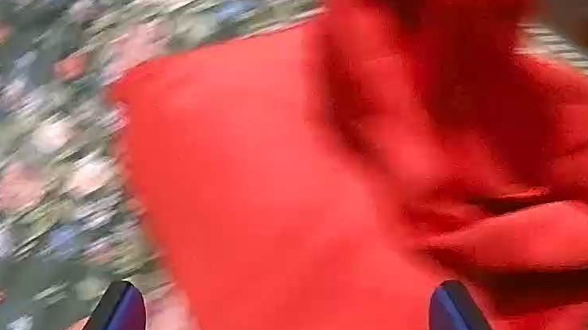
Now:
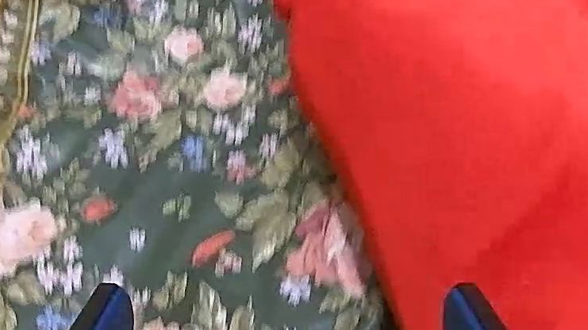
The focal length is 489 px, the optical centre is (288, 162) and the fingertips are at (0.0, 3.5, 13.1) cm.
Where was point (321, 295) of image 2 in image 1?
out of view
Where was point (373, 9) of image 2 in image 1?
[178, 105]
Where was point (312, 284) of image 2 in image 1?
out of view
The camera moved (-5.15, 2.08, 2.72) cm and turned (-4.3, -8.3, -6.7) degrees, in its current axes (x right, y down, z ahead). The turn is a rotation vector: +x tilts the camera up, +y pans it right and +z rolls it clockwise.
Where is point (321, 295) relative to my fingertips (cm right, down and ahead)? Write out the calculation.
In image 1: out of view, so can't triangulate
Estimated depth ≈ 20.5 cm
Right of the camera = (x - centre x) × depth / focal length = (321 - 288) × 20.5 / 489 = 1.4 cm
Down from the camera = (y - centre y) × depth / focal length = (295 - 162) × 20.5 / 489 = 5.6 cm
Offset = (right, down, depth) - fingertips = (1.4, 5.6, 20.5) - (0.0, 3.5, 13.1) = (1.4, 2.1, 7.4) cm
Between the fingers? no
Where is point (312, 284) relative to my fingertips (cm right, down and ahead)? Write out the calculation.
In image 1: out of view, so can't triangulate
Estimated depth ≈ 21.0 cm
Right of the camera ≈ 1.0 cm
Down from the camera ≈ 5.4 cm
Offset = (right, down, depth) - fingertips = (1.0, 5.4, 21.0) - (0.0, 3.5, 13.1) = (1.0, 1.9, 7.9) cm
Between the fingers? no
